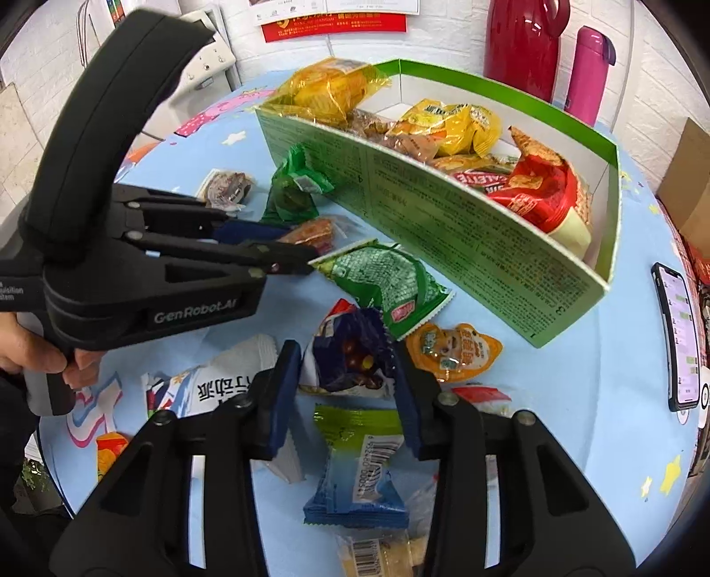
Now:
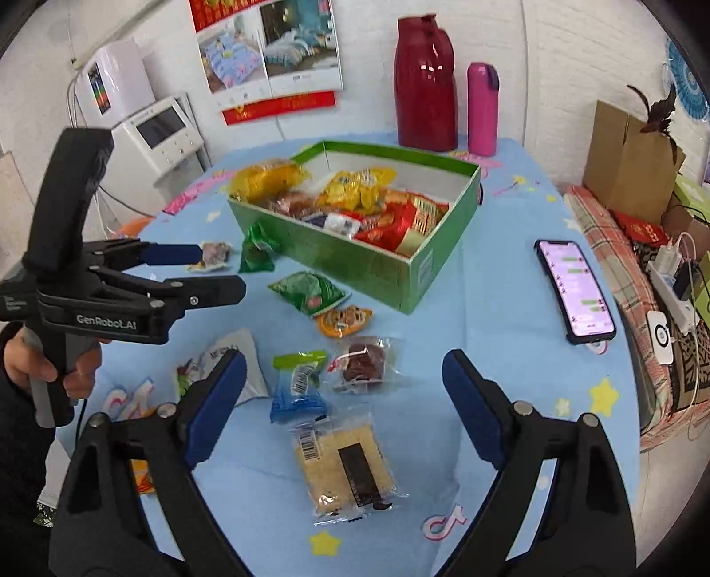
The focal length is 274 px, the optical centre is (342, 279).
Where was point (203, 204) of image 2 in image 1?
[224, 124]
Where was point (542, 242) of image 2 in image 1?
[661, 268]
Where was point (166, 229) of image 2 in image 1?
[172, 153]
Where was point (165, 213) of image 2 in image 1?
[176, 135]
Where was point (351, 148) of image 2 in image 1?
[440, 75]
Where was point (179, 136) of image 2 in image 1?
[205, 50]
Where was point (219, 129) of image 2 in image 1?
[256, 46]
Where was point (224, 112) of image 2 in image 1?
[264, 26]
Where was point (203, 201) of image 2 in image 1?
[224, 120]
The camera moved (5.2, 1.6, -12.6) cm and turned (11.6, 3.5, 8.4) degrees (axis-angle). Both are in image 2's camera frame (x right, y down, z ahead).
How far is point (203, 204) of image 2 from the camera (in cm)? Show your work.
Match in image 1: (224, 124)
Lens distortion: too large to triangulate
Depth ≈ 52.4 cm
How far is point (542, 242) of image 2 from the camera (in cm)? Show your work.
Match in image 1: (661, 268)
Lens distortion: too large to triangulate
Depth ≈ 26.8 cm
